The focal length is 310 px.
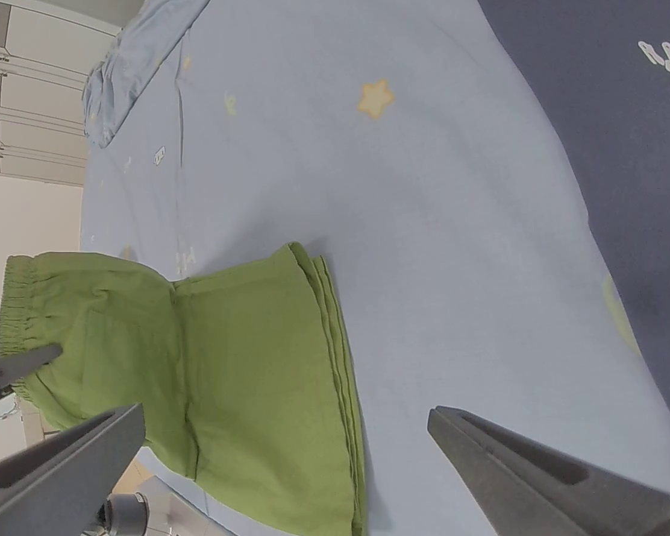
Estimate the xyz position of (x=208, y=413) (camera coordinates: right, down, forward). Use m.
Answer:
(-0.141, 0.170, 0.322)

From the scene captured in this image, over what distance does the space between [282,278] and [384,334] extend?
109 millimetres

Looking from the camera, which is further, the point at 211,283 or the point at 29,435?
the point at 29,435

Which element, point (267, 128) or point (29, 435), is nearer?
point (267, 128)

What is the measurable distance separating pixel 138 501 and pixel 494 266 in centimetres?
65.4

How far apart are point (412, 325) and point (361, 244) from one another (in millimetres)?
74

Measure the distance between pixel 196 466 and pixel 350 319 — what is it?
0.285 metres

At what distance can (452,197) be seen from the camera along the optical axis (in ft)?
0.682

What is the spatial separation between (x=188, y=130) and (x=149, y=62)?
377 millimetres

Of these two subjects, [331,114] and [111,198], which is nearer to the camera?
[331,114]

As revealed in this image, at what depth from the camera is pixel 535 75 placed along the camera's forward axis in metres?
0.168

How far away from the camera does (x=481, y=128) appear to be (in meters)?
0.195

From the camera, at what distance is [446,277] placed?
208 mm

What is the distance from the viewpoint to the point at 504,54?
183 mm

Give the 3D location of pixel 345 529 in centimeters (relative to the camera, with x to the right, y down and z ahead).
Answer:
(1.7, 21.4, 21.4)

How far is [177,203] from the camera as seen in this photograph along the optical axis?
44.7cm

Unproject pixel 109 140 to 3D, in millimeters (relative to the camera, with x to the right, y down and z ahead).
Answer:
(-710, -414, 793)

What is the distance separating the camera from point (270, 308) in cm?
29.3

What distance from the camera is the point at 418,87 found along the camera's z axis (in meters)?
0.222

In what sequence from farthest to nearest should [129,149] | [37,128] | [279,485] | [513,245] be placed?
[37,128]
[129,149]
[279,485]
[513,245]

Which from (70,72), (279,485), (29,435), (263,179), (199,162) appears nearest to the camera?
(279,485)

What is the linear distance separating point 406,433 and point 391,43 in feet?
1.023

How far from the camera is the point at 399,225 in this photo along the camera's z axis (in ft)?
0.757
